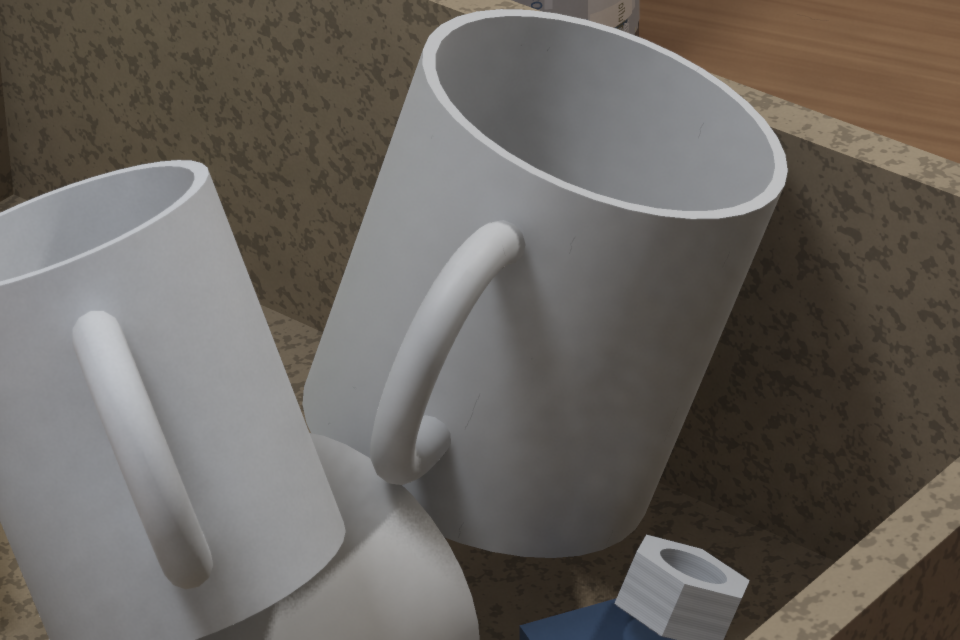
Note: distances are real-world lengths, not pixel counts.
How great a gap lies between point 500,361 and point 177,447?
0.335 ft

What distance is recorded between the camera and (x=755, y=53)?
109.1cm

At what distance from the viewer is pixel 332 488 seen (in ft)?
2.506

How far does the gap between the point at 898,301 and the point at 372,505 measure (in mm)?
139

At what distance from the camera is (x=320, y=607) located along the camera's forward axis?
747mm

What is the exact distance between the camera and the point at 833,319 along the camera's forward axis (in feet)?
2.712

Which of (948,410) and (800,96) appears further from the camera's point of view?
(800,96)

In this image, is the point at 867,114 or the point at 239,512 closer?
the point at 239,512

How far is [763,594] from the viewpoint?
33.54 inches

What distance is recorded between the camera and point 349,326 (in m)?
0.791

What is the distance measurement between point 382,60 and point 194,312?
215 millimetres

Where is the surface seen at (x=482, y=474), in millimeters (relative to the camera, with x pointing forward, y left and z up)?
(778, -1, -35)

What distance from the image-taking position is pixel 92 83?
971 millimetres

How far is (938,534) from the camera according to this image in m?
0.677

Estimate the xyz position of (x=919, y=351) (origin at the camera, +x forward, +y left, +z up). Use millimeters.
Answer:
(813, -104, -7)

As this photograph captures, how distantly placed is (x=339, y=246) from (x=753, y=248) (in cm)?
18.7

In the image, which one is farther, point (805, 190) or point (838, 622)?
point (805, 190)
